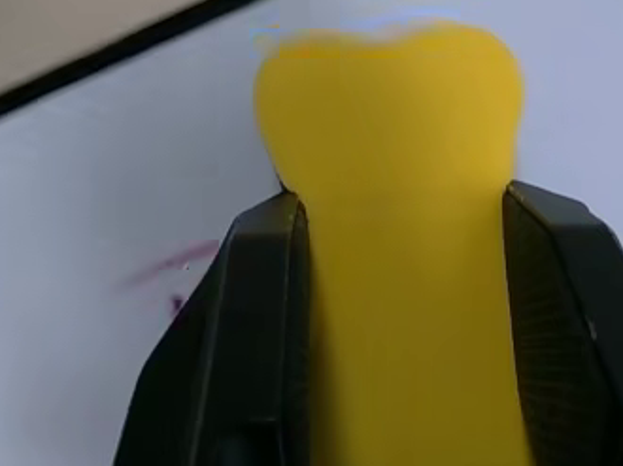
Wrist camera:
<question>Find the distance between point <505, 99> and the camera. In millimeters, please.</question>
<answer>100 mm</answer>
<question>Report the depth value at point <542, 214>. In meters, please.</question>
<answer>0.083 m</answer>
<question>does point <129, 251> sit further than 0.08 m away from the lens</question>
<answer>Yes</answer>
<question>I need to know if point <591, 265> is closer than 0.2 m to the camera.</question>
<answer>Yes</answer>
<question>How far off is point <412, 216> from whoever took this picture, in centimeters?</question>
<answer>9.7 cm</answer>
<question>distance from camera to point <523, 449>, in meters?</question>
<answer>0.091 m</answer>
